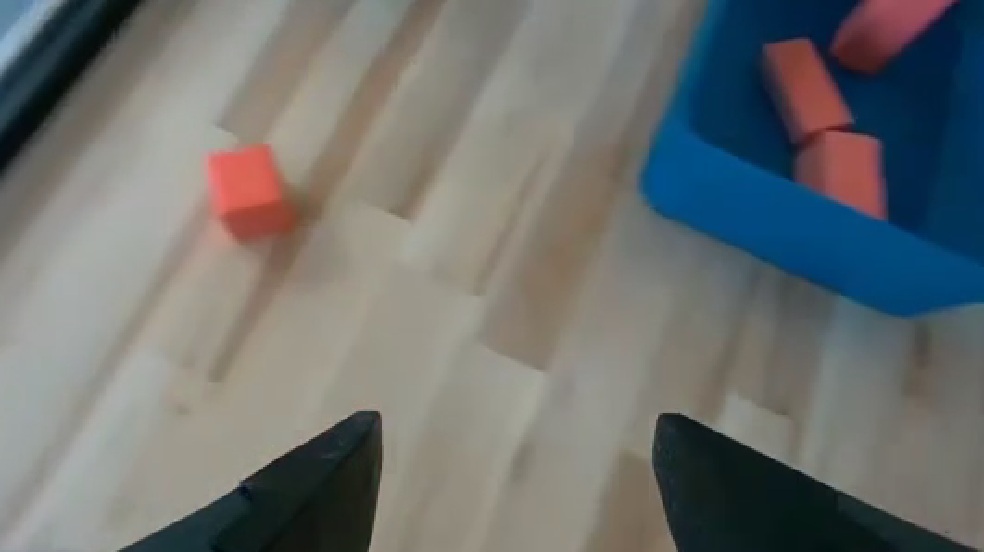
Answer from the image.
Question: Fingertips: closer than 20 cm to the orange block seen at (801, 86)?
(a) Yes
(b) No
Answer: (b)

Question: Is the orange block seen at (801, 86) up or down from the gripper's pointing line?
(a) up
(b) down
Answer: (a)

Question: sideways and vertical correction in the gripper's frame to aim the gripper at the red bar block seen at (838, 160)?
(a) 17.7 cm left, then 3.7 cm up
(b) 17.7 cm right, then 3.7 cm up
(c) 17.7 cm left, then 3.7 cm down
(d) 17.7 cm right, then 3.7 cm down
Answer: (b)

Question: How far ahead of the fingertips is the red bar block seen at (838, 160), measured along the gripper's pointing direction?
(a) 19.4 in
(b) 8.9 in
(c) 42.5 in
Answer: (b)

